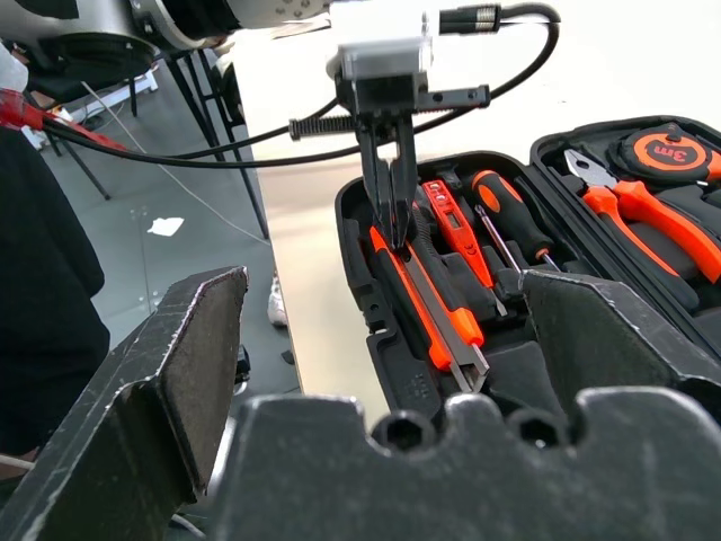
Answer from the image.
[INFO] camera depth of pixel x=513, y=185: 31.7 cm
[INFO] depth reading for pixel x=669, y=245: 26.2 cm
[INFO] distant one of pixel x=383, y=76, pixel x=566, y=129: pixel x=566, y=129
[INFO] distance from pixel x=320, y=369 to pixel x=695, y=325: 19.4 cm
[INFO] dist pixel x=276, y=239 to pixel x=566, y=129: 27.3 cm
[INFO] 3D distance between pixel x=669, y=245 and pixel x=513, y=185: 10.3 cm
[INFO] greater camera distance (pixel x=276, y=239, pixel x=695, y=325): pixel x=276, y=239
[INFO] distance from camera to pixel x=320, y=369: 25.4 cm
